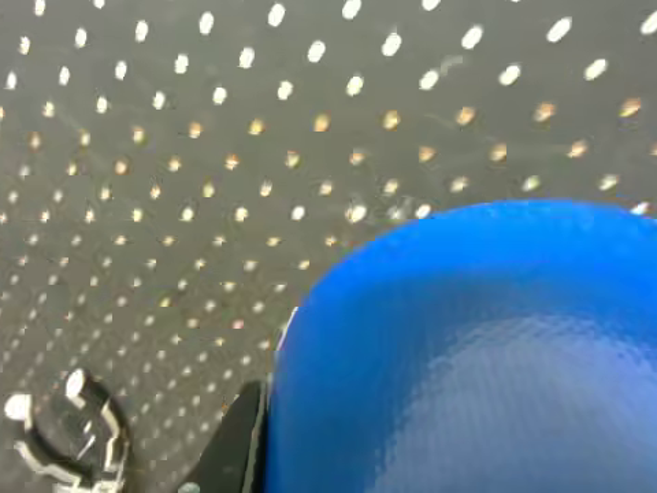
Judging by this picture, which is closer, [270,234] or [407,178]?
[407,178]

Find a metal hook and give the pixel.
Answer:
(75, 385)

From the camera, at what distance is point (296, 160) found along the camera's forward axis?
6.96 inches

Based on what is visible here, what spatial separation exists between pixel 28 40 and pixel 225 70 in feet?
0.259

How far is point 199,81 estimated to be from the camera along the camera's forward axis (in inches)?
6.46

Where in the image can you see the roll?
(507, 358)

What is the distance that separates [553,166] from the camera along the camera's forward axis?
170 millimetres

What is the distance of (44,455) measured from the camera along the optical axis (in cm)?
25.7

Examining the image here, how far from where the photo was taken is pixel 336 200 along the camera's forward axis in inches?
7.24

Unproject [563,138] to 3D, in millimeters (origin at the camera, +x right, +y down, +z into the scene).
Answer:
(81, -37, 164)

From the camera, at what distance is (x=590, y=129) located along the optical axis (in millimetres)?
162

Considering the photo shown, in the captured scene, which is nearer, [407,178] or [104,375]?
[407,178]

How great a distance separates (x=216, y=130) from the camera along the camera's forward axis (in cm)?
17.3

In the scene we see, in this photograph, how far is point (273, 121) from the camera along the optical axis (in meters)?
0.170

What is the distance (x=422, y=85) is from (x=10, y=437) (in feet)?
1.241

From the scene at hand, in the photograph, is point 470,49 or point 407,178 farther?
point 407,178

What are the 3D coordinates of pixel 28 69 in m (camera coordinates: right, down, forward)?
(-0.120, -0.071, 0.168)

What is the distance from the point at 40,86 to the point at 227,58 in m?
0.081

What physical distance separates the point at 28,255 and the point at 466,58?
223 millimetres
